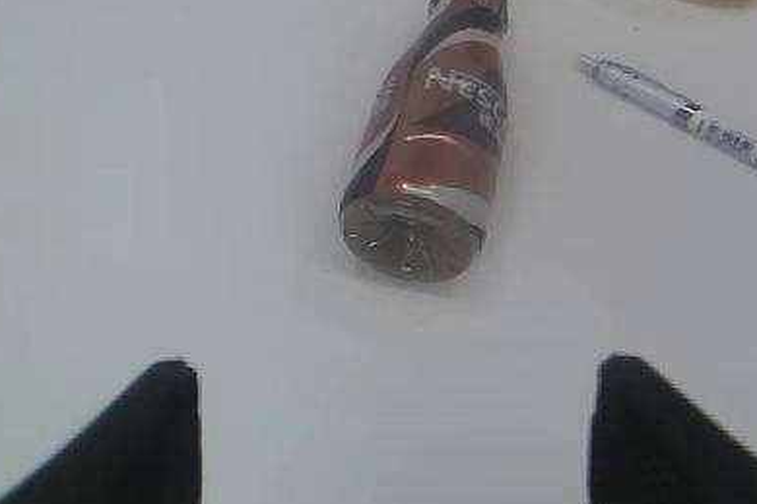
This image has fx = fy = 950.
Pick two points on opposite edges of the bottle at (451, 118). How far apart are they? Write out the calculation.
Actual size ≈ 5.3 cm
Opposite edges: (377, 100), (503, 131)
Size in pixels = √((503 − 377)² + (131 − 100)²) = 130 px
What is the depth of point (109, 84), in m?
0.46
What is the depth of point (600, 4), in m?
0.49
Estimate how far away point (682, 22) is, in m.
0.48
